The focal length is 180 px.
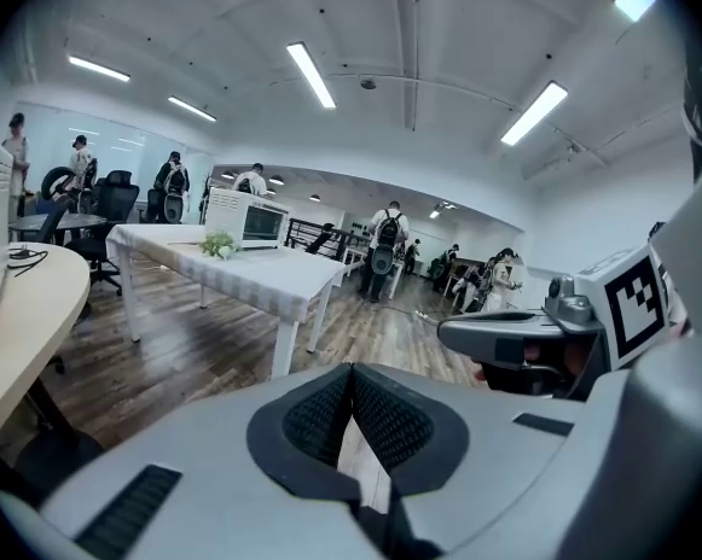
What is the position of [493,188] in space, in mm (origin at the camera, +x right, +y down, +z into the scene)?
(2923, -1857, 2938)

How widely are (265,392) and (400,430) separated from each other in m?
0.061

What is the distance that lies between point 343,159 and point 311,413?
169.13 inches

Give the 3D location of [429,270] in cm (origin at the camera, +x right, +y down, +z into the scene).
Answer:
(269.6, -30.5, 597.9)

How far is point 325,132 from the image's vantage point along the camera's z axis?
3338mm

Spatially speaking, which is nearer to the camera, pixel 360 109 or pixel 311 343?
pixel 311 343

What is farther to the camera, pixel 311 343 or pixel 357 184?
pixel 357 184

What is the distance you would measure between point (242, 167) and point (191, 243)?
5.154 meters

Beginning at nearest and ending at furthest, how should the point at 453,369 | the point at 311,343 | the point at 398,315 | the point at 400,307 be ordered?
1. the point at 311,343
2. the point at 453,369
3. the point at 398,315
4. the point at 400,307

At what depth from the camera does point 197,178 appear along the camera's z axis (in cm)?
361.7

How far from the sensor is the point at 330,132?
10.889 ft

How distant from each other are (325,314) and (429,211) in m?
5.146

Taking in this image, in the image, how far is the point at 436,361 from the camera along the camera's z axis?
1.870 m

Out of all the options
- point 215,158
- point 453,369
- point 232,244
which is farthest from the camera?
point 215,158

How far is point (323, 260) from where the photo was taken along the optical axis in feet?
4.016

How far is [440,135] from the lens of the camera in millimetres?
2915

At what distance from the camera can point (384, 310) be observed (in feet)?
9.643

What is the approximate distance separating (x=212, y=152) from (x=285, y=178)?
233.1 centimetres

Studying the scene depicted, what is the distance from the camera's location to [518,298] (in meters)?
2.586

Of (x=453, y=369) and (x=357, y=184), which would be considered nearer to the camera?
(x=453, y=369)

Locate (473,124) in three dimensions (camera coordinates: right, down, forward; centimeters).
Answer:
(250.5, -317.0, 261.5)

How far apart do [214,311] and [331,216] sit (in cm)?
464.2

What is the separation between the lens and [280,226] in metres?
1.105
